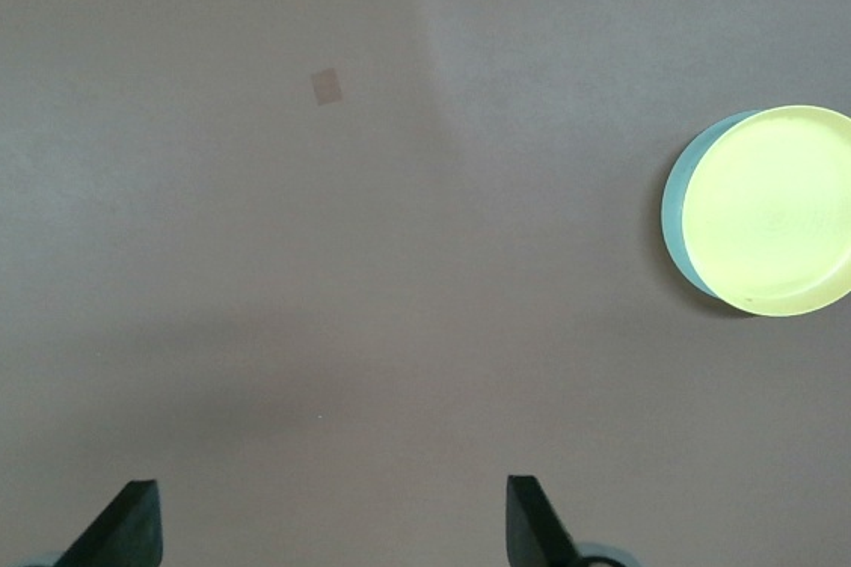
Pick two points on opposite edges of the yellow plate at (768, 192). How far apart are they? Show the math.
Real size ≈ 18.5 cm
Edge pixels: (766, 110), (766, 314)
Apparent size = 314 − 110 = 204 px
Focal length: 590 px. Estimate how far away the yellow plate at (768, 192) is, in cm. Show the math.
Distance from the camera = focal length × real size / apparent size = 590 × 18.5 / 204 = 53.5 cm
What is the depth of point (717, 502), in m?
0.59
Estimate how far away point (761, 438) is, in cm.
57.6
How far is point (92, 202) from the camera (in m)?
0.56
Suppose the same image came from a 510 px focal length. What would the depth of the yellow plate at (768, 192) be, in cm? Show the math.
Distance from the camera = focal length × real size / apparent size = 510 × 18.5 / 204 = 46.2 cm
